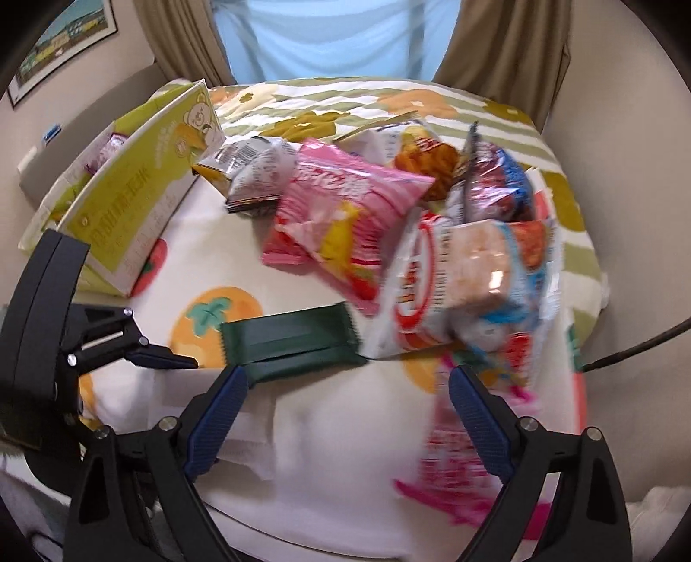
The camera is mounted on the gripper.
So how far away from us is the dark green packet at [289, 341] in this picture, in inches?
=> The camera is 6.5in from the dark green packet at [289, 341].
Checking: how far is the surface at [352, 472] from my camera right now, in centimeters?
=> Close to 13.8cm.
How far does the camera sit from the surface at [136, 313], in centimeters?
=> 20.4cm.
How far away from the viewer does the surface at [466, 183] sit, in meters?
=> I'd estimate 0.145m.
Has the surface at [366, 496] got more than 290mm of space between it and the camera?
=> no
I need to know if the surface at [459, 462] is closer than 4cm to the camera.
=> no
